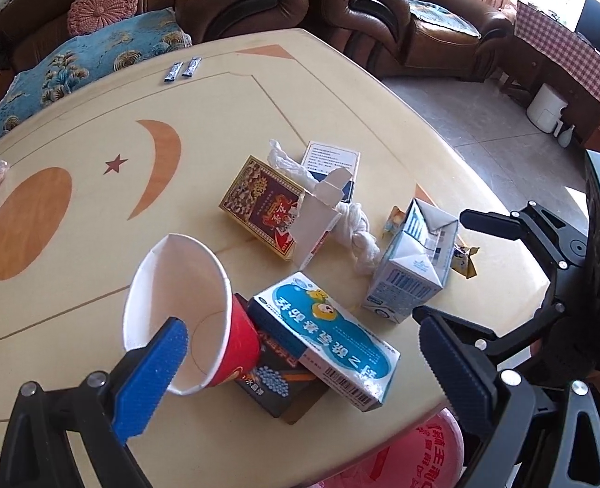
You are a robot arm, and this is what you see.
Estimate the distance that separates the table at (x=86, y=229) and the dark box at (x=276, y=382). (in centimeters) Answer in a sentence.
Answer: The actual distance between the table at (x=86, y=229) and the dark box at (x=276, y=382) is close to 27.4 cm.
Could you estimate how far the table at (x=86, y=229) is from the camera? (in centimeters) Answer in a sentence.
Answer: The table at (x=86, y=229) has a depth from the camera of 26.8 cm.
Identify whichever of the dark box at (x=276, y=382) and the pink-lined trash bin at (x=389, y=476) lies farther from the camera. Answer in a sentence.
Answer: Of the dark box at (x=276, y=382) and the pink-lined trash bin at (x=389, y=476), the more remote from the camera is the pink-lined trash bin.
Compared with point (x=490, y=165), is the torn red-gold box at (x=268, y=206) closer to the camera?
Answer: Yep.
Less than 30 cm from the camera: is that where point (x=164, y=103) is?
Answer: Nope.
